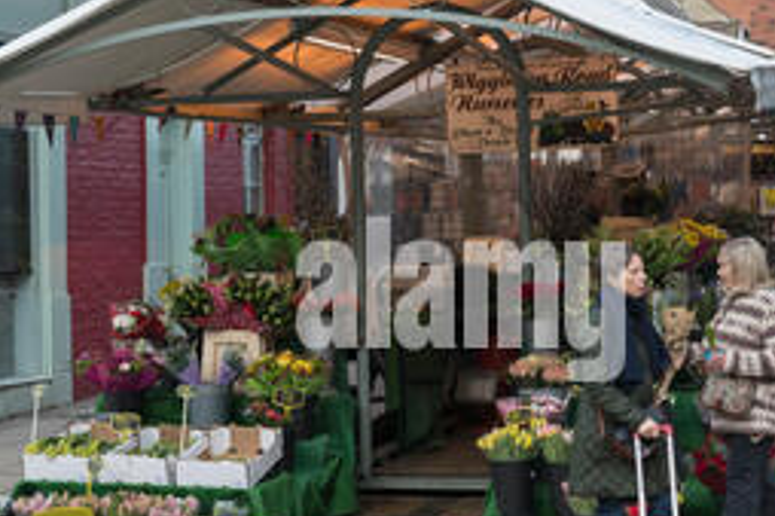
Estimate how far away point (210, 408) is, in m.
9.859
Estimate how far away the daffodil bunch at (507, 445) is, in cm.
907.8
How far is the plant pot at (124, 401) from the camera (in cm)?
1032.0
